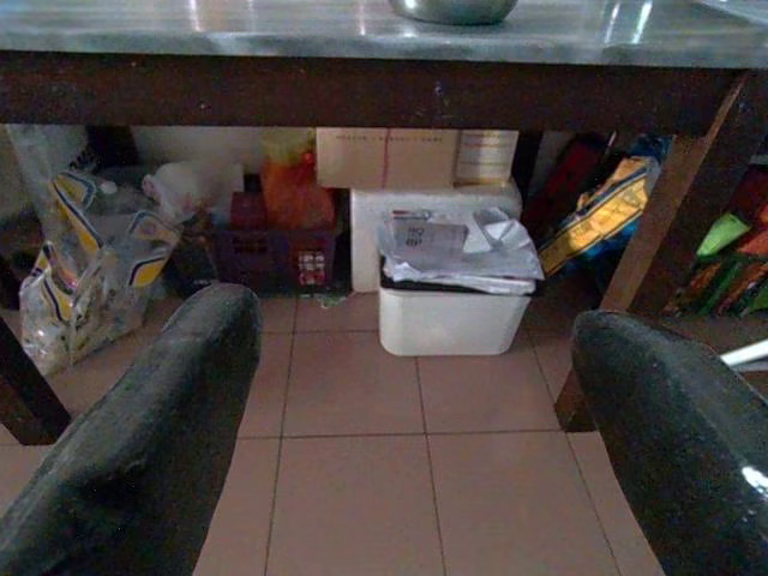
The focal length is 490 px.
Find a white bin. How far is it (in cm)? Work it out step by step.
Pixel: (420, 323)
Edges: (379, 321), (517, 328)
Apparent span = √((517 − 379)² + (328 − 321)²) = 138 px
Real span ≈ 28.4 cm
Distance = focal length × real span ÷ apparent span = 490 × 28.4 ÷ 138 = 100.8 cm
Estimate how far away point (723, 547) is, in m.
0.06
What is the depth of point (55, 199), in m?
0.93
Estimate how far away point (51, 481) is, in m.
0.06
